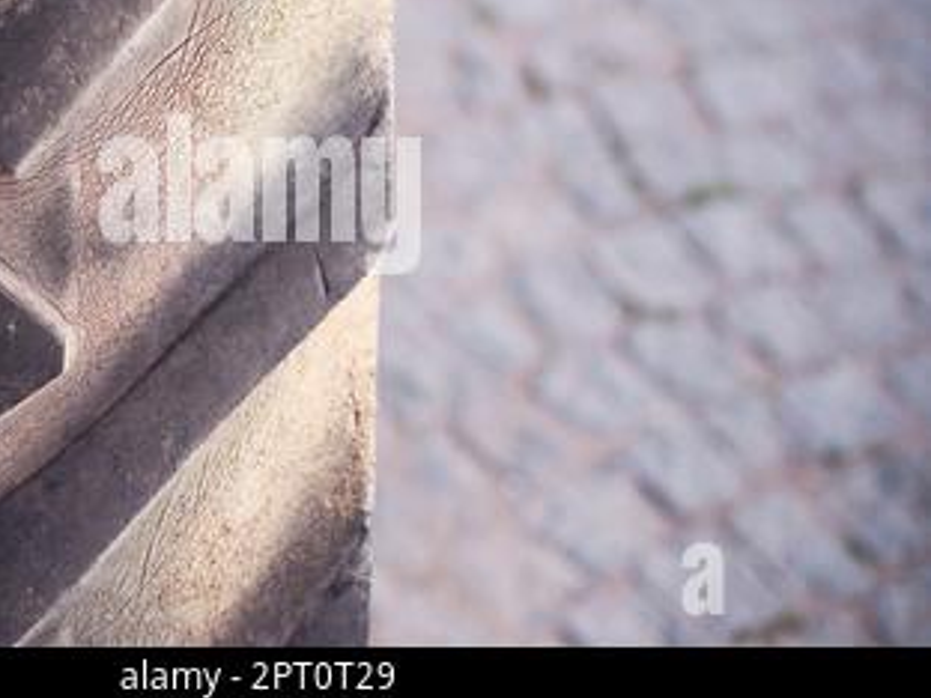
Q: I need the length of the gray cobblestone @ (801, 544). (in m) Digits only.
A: 0.10
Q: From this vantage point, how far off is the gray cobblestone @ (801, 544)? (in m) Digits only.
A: 1.94
